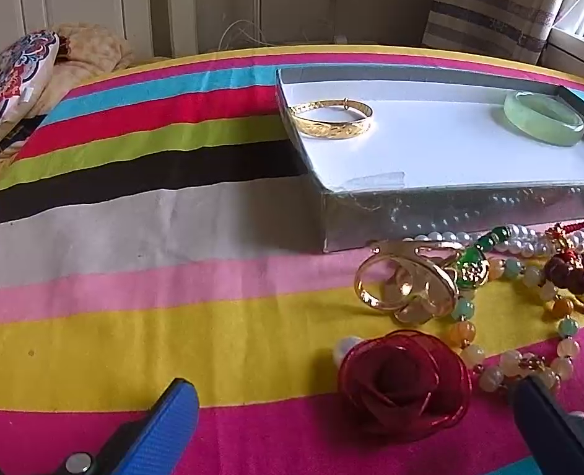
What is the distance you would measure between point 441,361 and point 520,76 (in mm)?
474

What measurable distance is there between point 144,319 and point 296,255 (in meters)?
0.07

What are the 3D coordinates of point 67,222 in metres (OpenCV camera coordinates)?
(-0.136, -0.012, 0.202)

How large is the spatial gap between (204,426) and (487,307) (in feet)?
0.41

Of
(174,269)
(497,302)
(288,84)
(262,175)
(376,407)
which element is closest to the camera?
(376,407)

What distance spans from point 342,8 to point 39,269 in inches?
42.63

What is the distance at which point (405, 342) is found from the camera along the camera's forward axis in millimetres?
113

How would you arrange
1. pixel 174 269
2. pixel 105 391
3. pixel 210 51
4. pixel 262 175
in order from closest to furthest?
1. pixel 105 391
2. pixel 174 269
3. pixel 262 175
4. pixel 210 51

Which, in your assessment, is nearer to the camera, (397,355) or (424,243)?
(397,355)

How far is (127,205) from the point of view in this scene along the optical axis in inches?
8.20

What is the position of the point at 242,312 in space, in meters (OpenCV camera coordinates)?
(-0.020, 0.030, 0.152)

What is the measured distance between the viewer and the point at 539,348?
0.13m

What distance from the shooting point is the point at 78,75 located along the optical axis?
0.72 meters

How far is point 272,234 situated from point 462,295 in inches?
3.61

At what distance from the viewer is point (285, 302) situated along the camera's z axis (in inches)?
6.06

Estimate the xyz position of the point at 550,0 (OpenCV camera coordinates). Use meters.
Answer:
(0.434, -0.449, 0.474)

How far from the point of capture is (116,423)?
0.383ft

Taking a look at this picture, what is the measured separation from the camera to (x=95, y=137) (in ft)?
0.92

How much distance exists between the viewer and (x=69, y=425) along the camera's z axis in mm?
115

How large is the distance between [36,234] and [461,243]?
238mm

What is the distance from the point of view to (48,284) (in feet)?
0.55

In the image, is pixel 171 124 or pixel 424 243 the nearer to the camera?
pixel 424 243

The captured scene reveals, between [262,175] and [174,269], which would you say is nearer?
[174,269]
